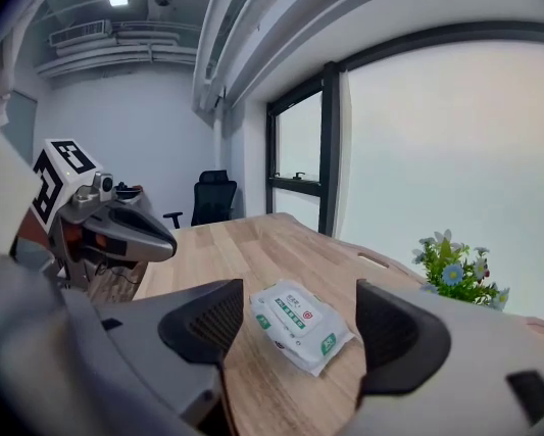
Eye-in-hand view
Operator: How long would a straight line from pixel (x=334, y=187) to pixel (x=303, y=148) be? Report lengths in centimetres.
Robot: A straight line from pixel (x=334, y=187) to pixel (x=303, y=148) would be 51 cm long.
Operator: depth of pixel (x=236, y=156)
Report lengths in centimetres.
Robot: The range from the camera to pixel (x=236, y=156) is 185 cm.
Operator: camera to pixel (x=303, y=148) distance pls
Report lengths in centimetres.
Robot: The estimated depth of pixel (x=303, y=148) from the camera is 123 cm.
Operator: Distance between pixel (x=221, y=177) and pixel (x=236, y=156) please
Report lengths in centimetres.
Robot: The vector from pixel (x=221, y=177) to pixel (x=236, y=156) has a length of 32 cm.
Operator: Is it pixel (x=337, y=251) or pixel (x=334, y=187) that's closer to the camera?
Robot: In the depth comparison of pixel (x=337, y=251) and pixel (x=334, y=187), the closer one is pixel (x=337, y=251).
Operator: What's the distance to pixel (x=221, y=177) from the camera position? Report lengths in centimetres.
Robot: The range from the camera to pixel (x=221, y=177) is 178 cm.
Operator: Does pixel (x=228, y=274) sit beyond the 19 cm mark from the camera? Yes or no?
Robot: yes
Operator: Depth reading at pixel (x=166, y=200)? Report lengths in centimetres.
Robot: The camera sees pixel (x=166, y=200) at a depth of 221 cm.
